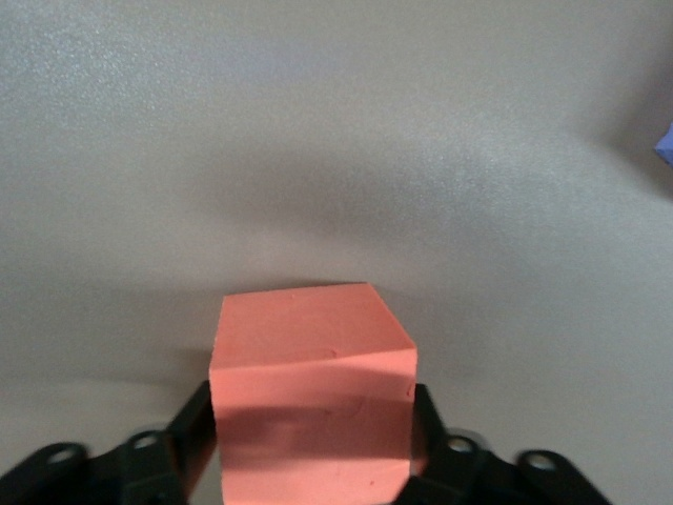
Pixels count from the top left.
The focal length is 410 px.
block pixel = 312,395
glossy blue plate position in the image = not visible
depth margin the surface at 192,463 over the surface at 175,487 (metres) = 0.039
